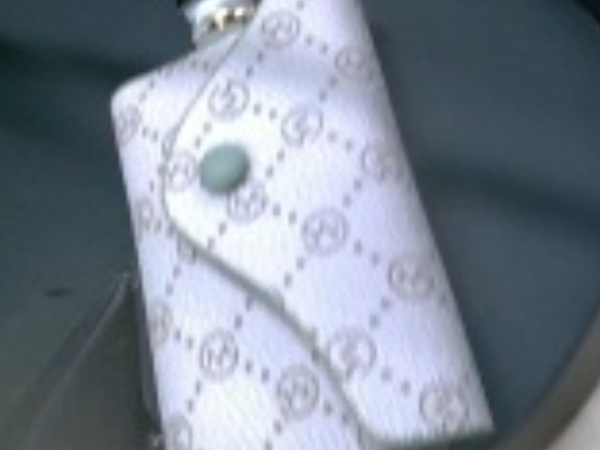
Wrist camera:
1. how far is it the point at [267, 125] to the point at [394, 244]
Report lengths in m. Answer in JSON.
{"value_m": 0.037}
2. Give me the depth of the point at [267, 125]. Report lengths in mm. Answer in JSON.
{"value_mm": 168}
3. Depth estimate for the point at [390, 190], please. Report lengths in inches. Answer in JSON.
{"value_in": 6.1}
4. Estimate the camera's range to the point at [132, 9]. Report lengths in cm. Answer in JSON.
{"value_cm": 23.4}
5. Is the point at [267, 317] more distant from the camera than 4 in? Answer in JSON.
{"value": true}
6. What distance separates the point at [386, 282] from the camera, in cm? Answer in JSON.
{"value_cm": 14.7}
